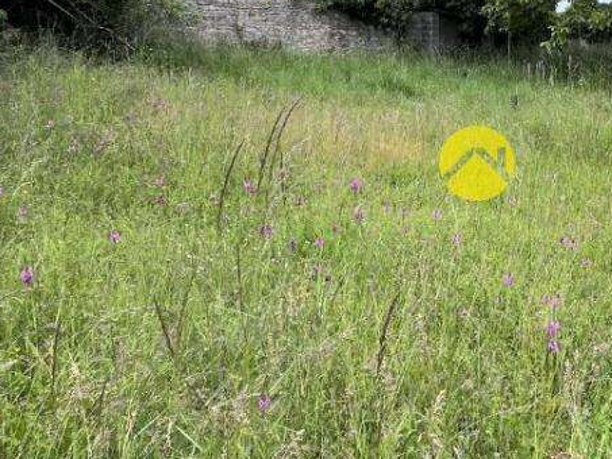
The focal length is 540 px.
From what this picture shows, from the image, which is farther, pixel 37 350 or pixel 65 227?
pixel 65 227

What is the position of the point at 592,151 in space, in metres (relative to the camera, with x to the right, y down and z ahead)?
(2.56, -0.69, 4.31)

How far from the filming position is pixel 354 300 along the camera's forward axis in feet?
7.46

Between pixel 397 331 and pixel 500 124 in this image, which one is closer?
pixel 397 331

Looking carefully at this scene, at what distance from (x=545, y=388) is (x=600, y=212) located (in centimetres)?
180

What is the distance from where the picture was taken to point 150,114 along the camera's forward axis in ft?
18.0

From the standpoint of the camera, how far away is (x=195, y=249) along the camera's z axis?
2799mm

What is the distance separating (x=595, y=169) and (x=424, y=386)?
9.87 feet

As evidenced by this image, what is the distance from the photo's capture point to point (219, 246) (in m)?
2.76

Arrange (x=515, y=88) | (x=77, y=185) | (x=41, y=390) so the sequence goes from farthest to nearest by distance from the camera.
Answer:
(x=515, y=88) → (x=77, y=185) → (x=41, y=390)

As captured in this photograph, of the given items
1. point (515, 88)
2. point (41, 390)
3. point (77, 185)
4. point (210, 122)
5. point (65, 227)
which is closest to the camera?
point (41, 390)

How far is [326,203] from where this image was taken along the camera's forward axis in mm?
3368

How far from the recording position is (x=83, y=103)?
5850 mm

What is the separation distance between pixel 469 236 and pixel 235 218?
1295 millimetres

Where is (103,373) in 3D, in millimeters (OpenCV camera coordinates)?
(-503, 380, 1848)

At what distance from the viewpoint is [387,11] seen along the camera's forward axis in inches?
573

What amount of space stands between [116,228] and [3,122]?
2.25 m

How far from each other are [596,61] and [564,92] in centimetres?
415

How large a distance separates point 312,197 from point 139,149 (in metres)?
1.50

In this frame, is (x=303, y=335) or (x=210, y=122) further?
(x=210, y=122)

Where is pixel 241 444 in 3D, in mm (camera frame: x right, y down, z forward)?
(-106, 478, 1421)

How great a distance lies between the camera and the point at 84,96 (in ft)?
20.1

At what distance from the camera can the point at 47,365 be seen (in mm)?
1956
